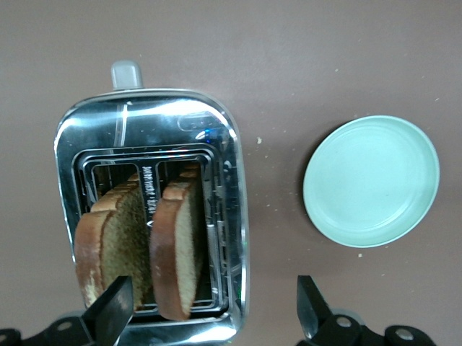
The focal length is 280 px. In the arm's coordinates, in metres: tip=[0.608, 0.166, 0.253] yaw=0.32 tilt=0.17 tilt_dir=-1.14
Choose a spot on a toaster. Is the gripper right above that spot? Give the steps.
Toaster: at (127, 131)
Going straight down, the gripper lands at: (219, 226)
Gap right in the picture ≈ -0.068 m
Gap up in the picture ≈ 0.082 m
Picture right, in the arm's axes = (cos(yaw), sin(yaw)) = (cos(0.32), sin(0.32)) = (0.949, 0.315)
Picture up, in the arm's axes = (-sin(yaw), cos(yaw)) = (-0.315, 0.949)
Move = gap right * picture right + gap up * picture up = -0.068 * (0.949, 0.315) + 0.082 * (-0.315, 0.949) = (-0.090, 0.056) m
Goal = tip + move = (0.608, 0.166) + (-0.090, 0.056) = (0.518, 0.222) m
Distance to move = sqrt((-0.090)^2 + 0.056^2) = 0.106 m
Lined up (within 0.02 m)? 0.106 >= 0.02, so no
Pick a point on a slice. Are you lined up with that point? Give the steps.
Slice: at (178, 241)
Going straight down, the gripper lands at: (219, 226)
Gap right in the picture ≈ -0.029 m
Gap up in the picture ≈ 0.004 m
Picture right, in the arm's axes = (cos(yaw), sin(yaw)) = (cos(0.32), sin(0.32)) = (0.949, 0.315)
Picture up, in the arm's axes = (-sin(yaw), cos(yaw)) = (-0.315, 0.949)
Move = gap right * picture right + gap up * picture up = -0.029 * (0.949, 0.315) + 0.004 * (-0.315, 0.949) = (-0.029, -0.005) m
Goal = tip + move = (0.608, 0.166) + (-0.029, -0.005) = (0.579, 0.161) m
Distance to move = sqrt((-0.029)^2 + (-0.005)^2) = 0.029 m
Lined up (within 0.02 m)? 0.029 >= 0.02, so no
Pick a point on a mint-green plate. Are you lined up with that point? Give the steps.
Mint-green plate: at (371, 182)
Going straight down, the gripper lands at: (219, 226)
Gap right in the picture ≈ 0.224 m
Gap up in the picture ≈ -0.017 m (measured parallel to the ground, though from here the point appears above the landing spot)
Picture right, in the arm's axes = (cos(yaw), sin(yaw)) = (cos(0.32), sin(0.32)) = (0.949, 0.315)
Picture up, in the arm's axes = (-sin(yaw), cos(yaw)) = (-0.315, 0.949)
Move = gap right * picture right + gap up * picture up = 0.224 * (0.949, 0.315) + (-0.017) * (-0.315, 0.949) = (0.218, 0.054) m
Goal = tip + move = (0.608, 0.166) + (0.218, 0.054) = (0.826, 0.220) m
Distance to move = sqrt(0.218^2 + 0.054^2) = 0.225 m
Lined up (within 0.02 m)? 0.225 >= 0.02, so no
